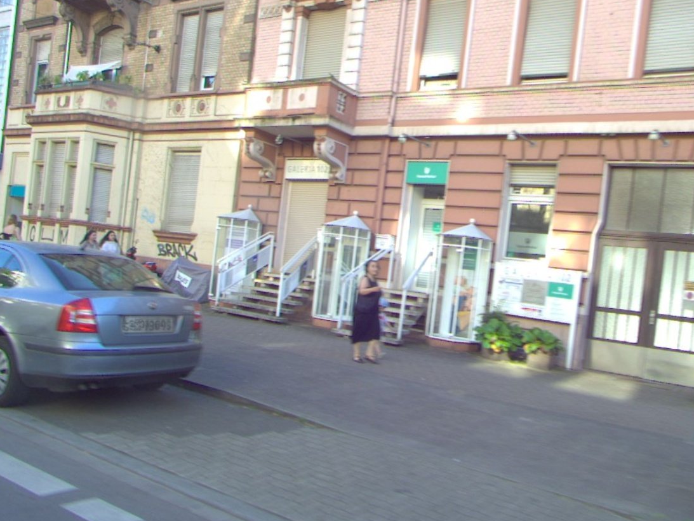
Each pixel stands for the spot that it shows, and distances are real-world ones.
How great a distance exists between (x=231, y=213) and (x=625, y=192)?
32.4 ft

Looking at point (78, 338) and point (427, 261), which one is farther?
point (427, 261)

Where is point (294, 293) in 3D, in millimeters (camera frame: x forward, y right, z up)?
(14445, -1169, -734)

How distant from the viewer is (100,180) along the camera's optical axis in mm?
19541

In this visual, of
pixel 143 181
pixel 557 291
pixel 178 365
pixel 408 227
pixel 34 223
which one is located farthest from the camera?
pixel 34 223

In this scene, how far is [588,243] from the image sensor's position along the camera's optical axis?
11.4m

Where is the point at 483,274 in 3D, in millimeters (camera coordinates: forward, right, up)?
(12499, 2781, -284)

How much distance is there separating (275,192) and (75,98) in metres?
7.84

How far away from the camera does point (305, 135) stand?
15.4 meters

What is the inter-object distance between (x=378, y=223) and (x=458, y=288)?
102 inches

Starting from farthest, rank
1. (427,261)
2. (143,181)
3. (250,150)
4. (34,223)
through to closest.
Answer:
(34,223)
(143,181)
(250,150)
(427,261)

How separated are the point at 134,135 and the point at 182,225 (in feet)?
10.6

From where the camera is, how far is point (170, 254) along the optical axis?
60.1 feet

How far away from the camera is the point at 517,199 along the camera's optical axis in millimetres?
12666

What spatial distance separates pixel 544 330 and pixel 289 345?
484 cm

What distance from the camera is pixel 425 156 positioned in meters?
13.7

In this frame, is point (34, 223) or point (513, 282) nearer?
point (513, 282)

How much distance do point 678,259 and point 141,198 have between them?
1486 centimetres

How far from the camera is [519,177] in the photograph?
12638 mm

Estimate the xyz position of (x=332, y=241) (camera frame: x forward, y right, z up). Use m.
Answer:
(14.75, -0.31, 0.41)

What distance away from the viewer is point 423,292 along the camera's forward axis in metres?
14.5

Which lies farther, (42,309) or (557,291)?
(557,291)

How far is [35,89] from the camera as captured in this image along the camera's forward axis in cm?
2393
